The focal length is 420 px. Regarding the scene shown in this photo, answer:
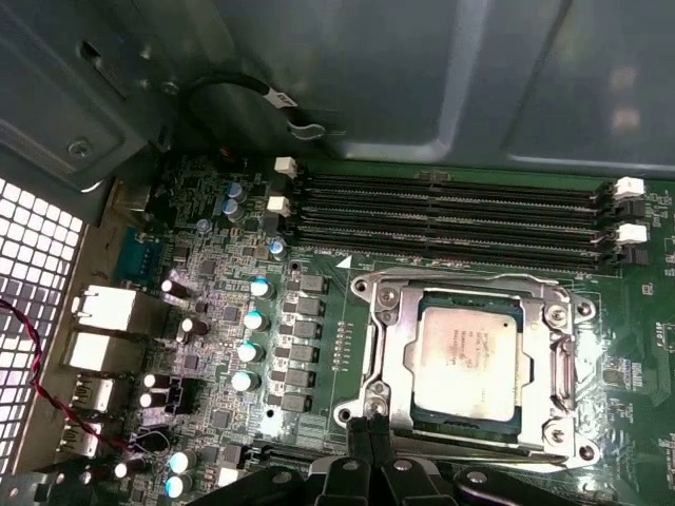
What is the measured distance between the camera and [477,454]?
0.530 feet

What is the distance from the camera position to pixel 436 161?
20.2 cm

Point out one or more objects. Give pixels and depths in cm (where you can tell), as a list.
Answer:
- thin wire lever (506, 459)
- cpu cover (384, 349): 17.6 cm

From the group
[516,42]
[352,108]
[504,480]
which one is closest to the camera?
[504,480]

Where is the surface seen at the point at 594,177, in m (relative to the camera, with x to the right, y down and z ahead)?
(0.118, -0.037, 0.189)

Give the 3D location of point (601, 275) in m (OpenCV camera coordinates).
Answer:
(0.114, 0.007, 0.177)

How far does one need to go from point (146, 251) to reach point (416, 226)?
13.0cm

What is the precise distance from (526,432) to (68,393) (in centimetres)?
18.7

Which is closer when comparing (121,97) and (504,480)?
(504,480)

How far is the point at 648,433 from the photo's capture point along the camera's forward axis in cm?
15.9

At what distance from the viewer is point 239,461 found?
0.16m

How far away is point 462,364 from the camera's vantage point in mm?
167

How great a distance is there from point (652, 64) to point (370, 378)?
0.15 meters

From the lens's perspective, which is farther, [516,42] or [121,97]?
[121,97]

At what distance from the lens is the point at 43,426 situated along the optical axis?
0.16 metres

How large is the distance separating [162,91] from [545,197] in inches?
6.68

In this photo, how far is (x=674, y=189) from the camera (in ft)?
0.60

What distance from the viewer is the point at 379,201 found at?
197 mm
